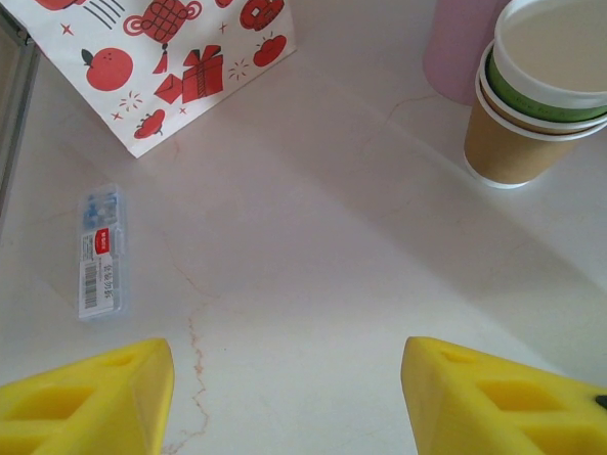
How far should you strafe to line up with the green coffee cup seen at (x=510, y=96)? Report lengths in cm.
right 13.7 centimetres
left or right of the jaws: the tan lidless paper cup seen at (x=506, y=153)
right
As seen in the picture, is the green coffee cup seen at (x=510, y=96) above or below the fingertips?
above
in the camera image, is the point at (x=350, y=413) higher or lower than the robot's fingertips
lower
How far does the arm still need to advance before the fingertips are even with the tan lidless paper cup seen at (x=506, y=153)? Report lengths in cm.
around 20.4 centimetres
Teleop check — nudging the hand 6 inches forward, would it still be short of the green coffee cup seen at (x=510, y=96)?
yes
